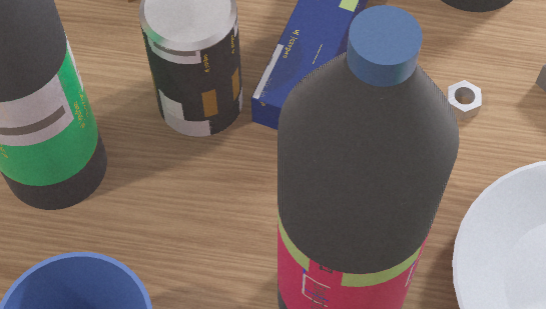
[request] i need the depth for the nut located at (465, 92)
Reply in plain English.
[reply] In camera coordinates, the nut located at (465, 92) has a depth of 718 mm.
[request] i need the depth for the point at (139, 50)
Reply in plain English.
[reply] In camera coordinates, the point at (139, 50) has a depth of 746 mm.
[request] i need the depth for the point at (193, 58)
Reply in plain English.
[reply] In camera coordinates, the point at (193, 58) has a depth of 610 mm.
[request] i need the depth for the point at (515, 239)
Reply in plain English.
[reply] In camera coordinates, the point at (515, 239) has a depth of 659 mm.
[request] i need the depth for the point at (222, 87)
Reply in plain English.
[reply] In camera coordinates, the point at (222, 87) has a depth of 655 mm.
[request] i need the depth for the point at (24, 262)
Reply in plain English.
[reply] In camera coordinates, the point at (24, 262) has a depth of 658 mm.
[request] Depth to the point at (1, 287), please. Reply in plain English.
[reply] Seen from the camera, the point at (1, 287) lies at a depth of 649 mm.
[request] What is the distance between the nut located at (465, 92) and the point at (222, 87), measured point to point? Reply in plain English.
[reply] The 3D distance between the nut located at (465, 92) and the point at (222, 87) comes to 198 mm.
